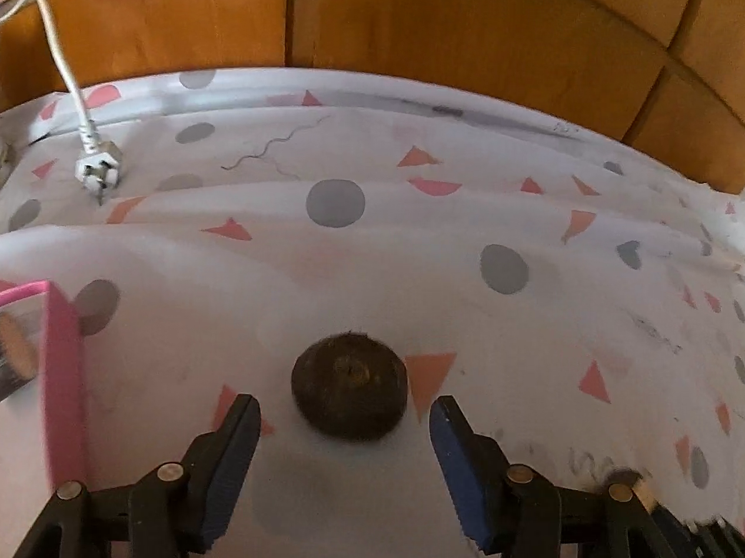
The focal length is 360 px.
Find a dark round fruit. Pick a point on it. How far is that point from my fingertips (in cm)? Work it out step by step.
Where the fingertips would meet: at (342, 399), depth ≈ 13.1 cm
Dark round fruit: at (350, 387), depth ≈ 12.4 cm
Ahead = object depth - fingertip depth = 12.4 - 13.1 = -0.7 cm
Right of the fingertips ≈ 0.3 cm
Down from the fingertips ≈ -0.6 cm
Distance = sqrt(ahead^2 + right^2 + down^2) = sqrt((-0.7)^2 + 0.3^2 + (-0.6)^2) = 1.0 cm
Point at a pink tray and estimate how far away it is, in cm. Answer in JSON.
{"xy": [62, 361], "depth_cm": 11.1}
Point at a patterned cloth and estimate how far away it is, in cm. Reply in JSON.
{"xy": [465, 226], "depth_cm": 19.2}
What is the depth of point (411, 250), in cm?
18.5
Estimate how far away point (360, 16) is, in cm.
22.2
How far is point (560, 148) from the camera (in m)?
0.276
